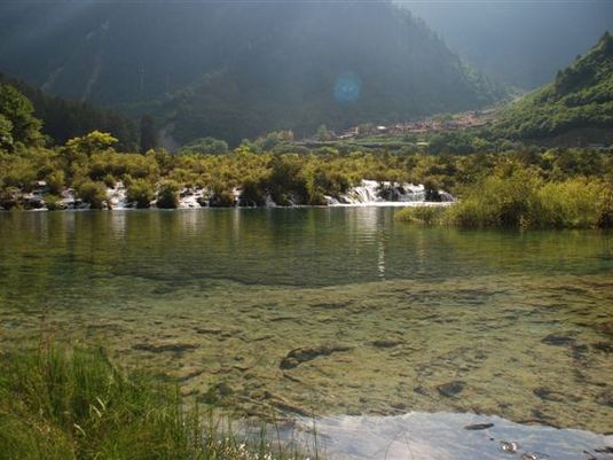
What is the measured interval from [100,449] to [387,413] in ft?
11.0

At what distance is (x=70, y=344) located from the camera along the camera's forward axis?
9.16m

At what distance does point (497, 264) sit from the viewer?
18.6 m

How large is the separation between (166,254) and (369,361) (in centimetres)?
1462

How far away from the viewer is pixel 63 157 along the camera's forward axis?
244 feet

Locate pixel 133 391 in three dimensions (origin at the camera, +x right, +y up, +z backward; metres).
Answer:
(-1.52, -1.42, -5.46)

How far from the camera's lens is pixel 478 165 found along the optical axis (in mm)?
75425

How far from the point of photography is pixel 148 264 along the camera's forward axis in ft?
63.0

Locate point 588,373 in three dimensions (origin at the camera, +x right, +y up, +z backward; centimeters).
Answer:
(366, -186, -796)

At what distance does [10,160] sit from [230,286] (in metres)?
71.4

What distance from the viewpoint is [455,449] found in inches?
227

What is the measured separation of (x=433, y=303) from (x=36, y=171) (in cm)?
6368

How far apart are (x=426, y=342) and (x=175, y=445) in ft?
18.8

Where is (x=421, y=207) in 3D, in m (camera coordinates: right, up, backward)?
(7.42, 1.48, -39.89)

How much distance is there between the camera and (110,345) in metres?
9.25

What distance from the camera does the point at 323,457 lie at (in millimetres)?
5483

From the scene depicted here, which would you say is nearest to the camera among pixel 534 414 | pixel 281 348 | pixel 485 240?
pixel 534 414

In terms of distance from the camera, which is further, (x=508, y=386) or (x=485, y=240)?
(x=485, y=240)

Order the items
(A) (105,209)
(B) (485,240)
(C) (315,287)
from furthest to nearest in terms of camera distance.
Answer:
(A) (105,209) > (B) (485,240) > (C) (315,287)

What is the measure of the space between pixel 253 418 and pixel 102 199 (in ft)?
198

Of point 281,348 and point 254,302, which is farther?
point 254,302

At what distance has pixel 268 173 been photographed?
71.3 meters

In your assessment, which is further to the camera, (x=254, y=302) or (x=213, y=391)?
(x=254, y=302)
